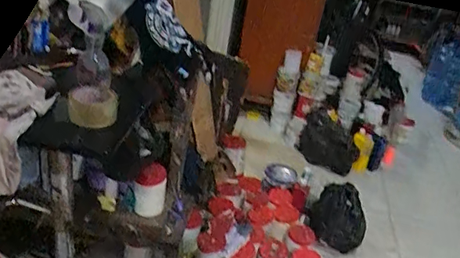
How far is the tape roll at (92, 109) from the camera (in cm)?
93.6
